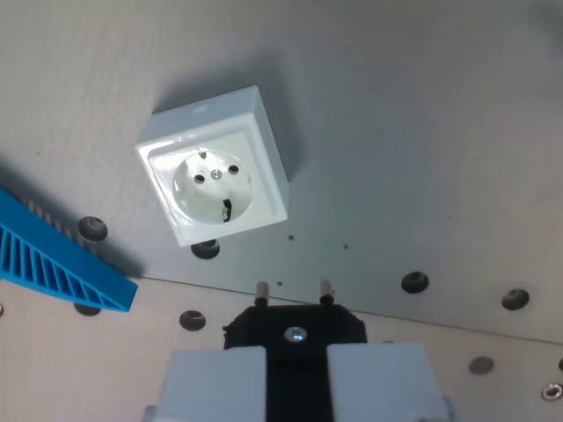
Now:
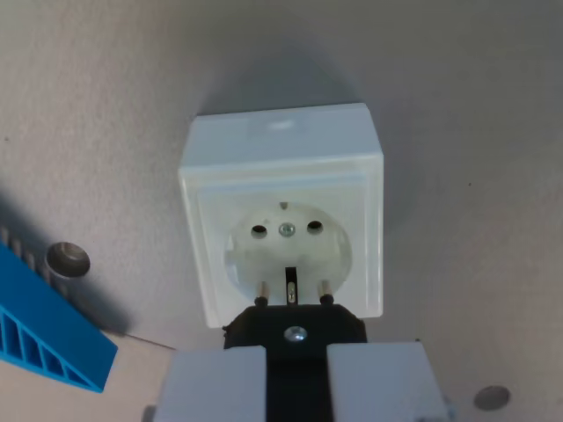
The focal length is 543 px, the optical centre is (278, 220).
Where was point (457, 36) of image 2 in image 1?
[302, 30]
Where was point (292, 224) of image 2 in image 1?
[218, 170]
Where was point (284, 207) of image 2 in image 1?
[203, 156]
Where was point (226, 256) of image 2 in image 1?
[176, 195]
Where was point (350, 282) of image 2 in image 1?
[257, 198]
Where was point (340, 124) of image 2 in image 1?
[235, 101]
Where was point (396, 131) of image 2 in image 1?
[282, 99]
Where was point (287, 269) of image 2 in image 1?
[224, 201]
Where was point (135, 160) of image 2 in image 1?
[120, 151]
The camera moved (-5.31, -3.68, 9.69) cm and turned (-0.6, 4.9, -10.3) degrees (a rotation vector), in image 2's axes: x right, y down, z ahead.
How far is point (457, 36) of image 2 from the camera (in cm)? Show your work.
In image 1: (302, 30)
Lens distortion: small
Without the rotation = (302, 30) rotated by (0.6, -4.9, 10.3) degrees = (290, 27)
Shift in x = 290 − 457 = -167 px
Pixels from centre = 290 − 278 = 12 px
Depth = (focal length × move right − pixels from centre × move ahead) ÷ shift = (543 × (-5.31) − 12 × 9.69) ÷ (-167) = (-2883.33 − 116.28) ÷ (-167) = -2999.61 ÷ (-167) = 18.0 cm
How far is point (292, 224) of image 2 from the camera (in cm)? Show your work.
In image 1: (218, 170)
Lens distortion: small
Without the rotation = (218, 170) rotated by (0.6, -4.9, 10.3) degrees = (181, 149)
Shift in x = 181 − 292 = -111 px
Pixels from centre = 181 − 278 = -97 px
Depth = (focal length × move right − pixels from centre × move ahead) ÷ shift = (543 × (-5.31) − (-97) × 9.69) ÷ (-111) = (-2883.33 − (-939.93)) ÷ (-111) = -1943.4 ÷ (-111) = 17.5 cm
